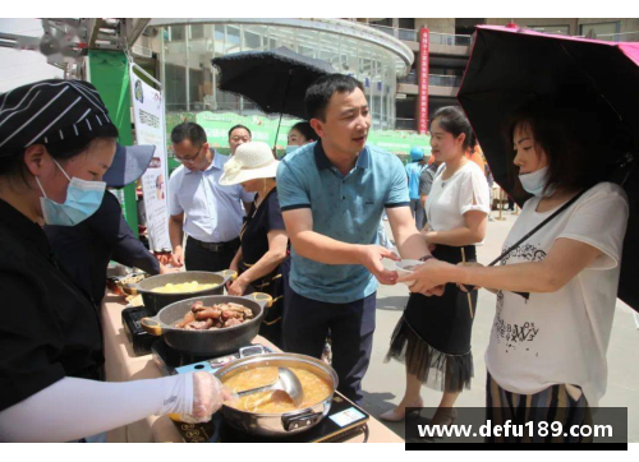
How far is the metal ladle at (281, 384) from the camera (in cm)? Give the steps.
Edges: (234, 394), (301, 403)
Real size ≈ 19.7 cm
Size in pixels = √((301 - 234)² + (403 - 394)²) = 68 px
Focal length ≈ 420 px
Depth = focal length × real size / size in pixels = 420 × 19.7 / 68 = 121.7 cm
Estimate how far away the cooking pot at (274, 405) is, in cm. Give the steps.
Edges: (215, 374), (337, 375)
Real size ≈ 29.8 cm
Size in pixels = √((337 - 215)² + (375 - 374)²) = 122 px
Depth = focal length × real size / size in pixels = 420 × 29.8 / 122 = 102.6 cm
